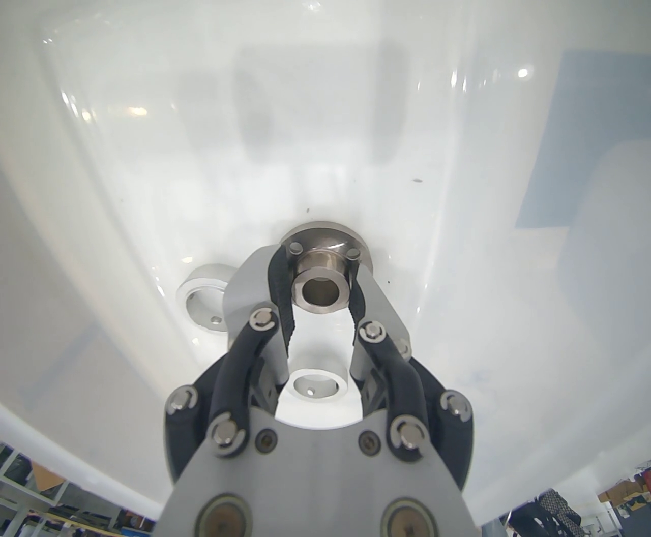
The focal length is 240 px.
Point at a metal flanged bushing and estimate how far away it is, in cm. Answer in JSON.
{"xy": [322, 250], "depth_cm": 12.5}
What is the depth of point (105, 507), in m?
2.555
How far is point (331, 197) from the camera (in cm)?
11.6
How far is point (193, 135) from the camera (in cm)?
10.5
